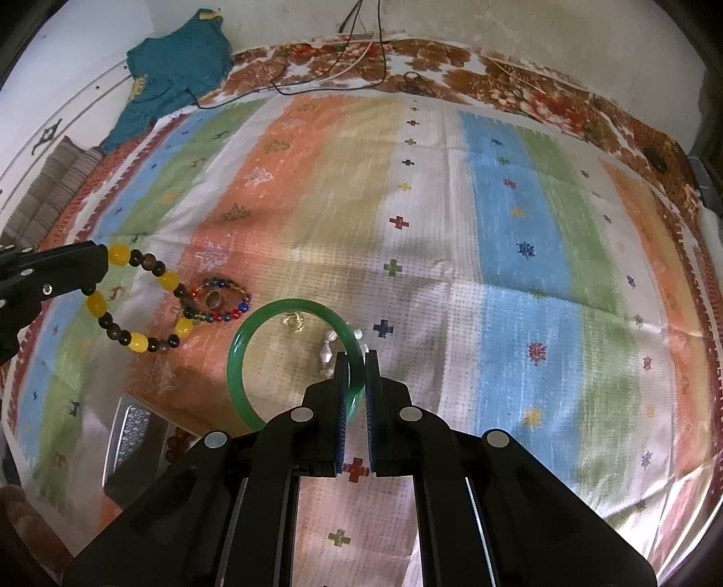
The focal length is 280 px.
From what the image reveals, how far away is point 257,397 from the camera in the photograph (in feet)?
0.663

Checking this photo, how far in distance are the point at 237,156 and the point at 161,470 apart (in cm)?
41.5

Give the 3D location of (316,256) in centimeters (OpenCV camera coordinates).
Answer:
(-4.1, -3.7, 26.2)

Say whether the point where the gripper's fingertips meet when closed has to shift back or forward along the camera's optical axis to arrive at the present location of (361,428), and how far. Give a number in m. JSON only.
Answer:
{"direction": "forward", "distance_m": 0.059}

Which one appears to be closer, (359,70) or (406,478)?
(406,478)

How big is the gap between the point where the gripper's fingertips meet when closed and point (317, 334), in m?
0.105

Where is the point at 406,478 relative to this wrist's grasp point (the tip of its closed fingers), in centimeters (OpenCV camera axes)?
(3.2, 9.5, 3.6)

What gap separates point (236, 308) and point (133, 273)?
0.172 m

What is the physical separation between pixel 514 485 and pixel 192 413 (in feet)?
0.787

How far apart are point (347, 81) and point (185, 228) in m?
0.475

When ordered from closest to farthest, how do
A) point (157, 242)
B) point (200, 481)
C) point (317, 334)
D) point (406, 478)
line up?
point (200, 481) → point (406, 478) → point (317, 334) → point (157, 242)

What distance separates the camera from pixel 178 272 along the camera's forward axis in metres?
0.259

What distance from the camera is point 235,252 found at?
0.270 metres

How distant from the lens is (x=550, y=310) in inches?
8.89

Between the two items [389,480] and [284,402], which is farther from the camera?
[284,402]

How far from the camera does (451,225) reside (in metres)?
0.276

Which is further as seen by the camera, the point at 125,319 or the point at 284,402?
the point at 125,319

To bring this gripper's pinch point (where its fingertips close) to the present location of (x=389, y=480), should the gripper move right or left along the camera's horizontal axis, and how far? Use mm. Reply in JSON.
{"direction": "right", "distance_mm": 20}

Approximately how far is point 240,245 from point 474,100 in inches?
21.48

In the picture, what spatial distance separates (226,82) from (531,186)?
2.640ft

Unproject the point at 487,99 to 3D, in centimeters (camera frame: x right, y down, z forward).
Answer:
(28.2, -43.6, 45.6)

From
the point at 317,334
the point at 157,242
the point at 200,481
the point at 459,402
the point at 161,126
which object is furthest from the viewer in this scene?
the point at 161,126

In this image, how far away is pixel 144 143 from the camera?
1.448 ft

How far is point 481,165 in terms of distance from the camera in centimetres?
33.1

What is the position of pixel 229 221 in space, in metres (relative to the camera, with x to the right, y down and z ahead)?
(-0.153, -0.087, 0.292)

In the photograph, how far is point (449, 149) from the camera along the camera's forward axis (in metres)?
0.348

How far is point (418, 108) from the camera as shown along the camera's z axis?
41.5 cm
